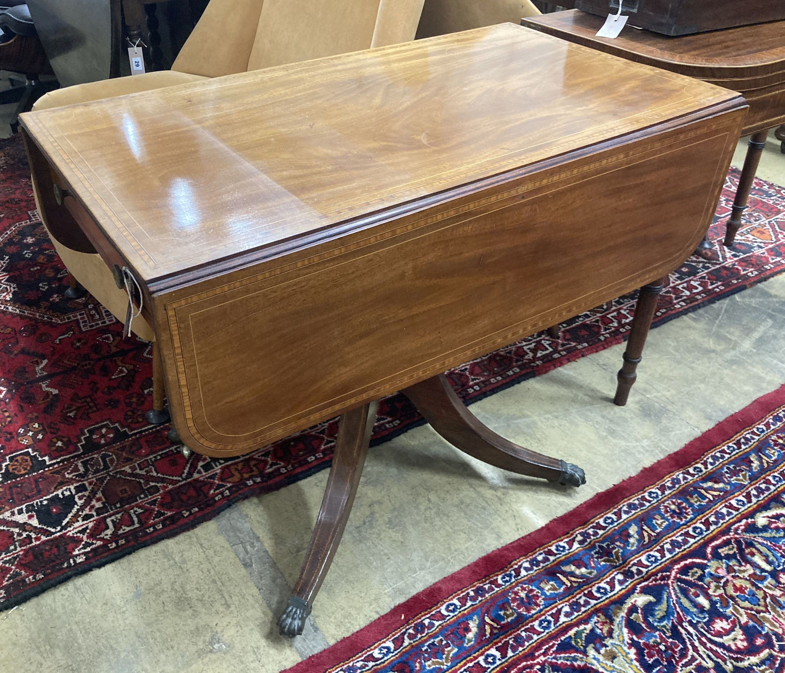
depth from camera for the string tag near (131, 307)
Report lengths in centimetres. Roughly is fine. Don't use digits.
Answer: one hundred eighty centimetres
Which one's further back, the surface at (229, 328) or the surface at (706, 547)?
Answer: the surface at (706, 547)
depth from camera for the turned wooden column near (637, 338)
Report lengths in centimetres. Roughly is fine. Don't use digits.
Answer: two hundred fifty-four centimetres
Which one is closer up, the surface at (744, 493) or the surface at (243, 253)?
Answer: the surface at (243, 253)
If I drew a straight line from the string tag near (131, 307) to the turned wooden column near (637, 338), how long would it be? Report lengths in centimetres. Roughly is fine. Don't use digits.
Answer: one hundred twenty-three centimetres
